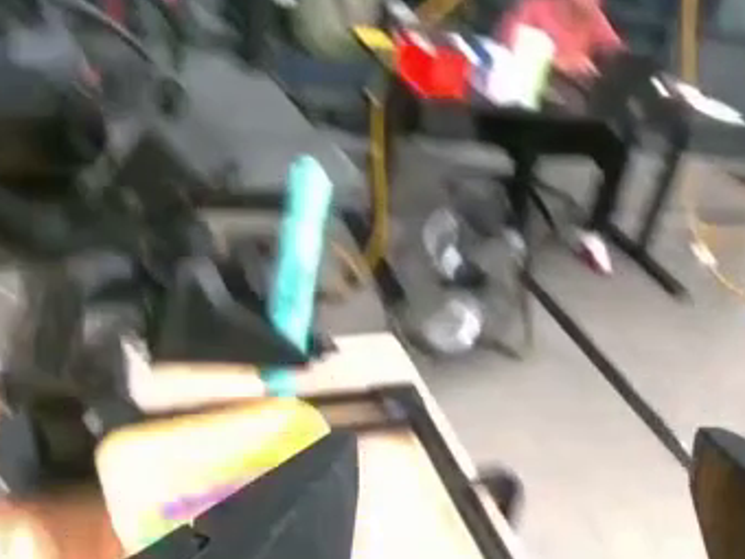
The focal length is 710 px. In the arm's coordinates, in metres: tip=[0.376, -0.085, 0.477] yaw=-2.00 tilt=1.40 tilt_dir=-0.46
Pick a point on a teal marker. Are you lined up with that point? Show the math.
Teal marker: at (294, 305)
Where the gripper would land if lowered straight down: below the image
Offset right in the image ≈ -0.082 m
Offset up in the image ≈ 0.239 m
Image right, in the arm's axes = (cos(yaw), sin(yaw)) = (cos(-2.00), sin(-2.00)) = (-0.416, -0.909)
Image up, in the arm's axes = (-sin(yaw), cos(yaw)) = (0.909, -0.416)
Move = offset right × image right + offset up × image up = -0.082 × (-0.416, -0.909) + 0.239 × (0.909, -0.416) = (0.251, -0.025) m
Goal = tip + move = (0.376, -0.085) + (0.251, -0.025) = (0.627, -0.110) m
Length of the move = √(0.251² + (-0.025)²) = 0.252 m
Lined up (within 0.02 m)? 0.252 ≥ 0.02, so no
